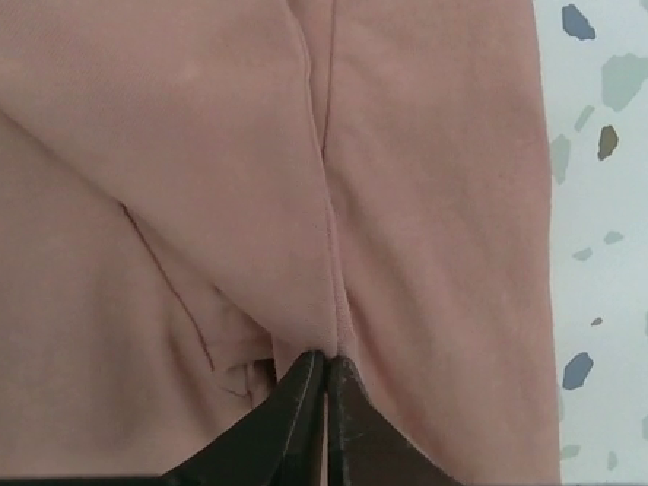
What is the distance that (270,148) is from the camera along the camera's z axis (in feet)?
0.516

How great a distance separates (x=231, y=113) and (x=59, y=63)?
1.70 inches

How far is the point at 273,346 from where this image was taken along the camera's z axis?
169mm

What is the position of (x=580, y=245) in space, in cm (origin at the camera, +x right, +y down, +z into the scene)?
(9.5, 0.1, 20.5)

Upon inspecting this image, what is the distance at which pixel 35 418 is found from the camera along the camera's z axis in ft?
0.525

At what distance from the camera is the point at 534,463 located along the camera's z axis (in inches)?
7.32

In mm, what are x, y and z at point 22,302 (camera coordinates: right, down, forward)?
(-81, 16, 157)

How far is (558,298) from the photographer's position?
20.6cm

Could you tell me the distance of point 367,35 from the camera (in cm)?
16.0

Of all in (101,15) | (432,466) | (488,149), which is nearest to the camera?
(432,466)

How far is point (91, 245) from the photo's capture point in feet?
0.522

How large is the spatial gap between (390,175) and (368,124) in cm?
1.6

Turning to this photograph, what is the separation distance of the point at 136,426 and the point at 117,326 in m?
0.031

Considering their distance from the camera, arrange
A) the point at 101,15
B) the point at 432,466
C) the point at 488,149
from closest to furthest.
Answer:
1. the point at 432,466
2. the point at 101,15
3. the point at 488,149

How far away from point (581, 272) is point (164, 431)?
0.155 meters

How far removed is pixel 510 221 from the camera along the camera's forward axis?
0.173 meters

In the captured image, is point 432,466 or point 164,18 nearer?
point 432,466

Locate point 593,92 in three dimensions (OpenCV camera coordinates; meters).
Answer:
(0.096, -0.053, 0.199)

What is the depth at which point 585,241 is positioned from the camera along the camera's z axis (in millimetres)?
205

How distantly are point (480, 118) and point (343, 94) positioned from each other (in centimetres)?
4.2

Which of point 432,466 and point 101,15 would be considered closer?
point 432,466

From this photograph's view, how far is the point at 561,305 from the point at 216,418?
0.129 meters

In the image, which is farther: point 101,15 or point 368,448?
point 101,15
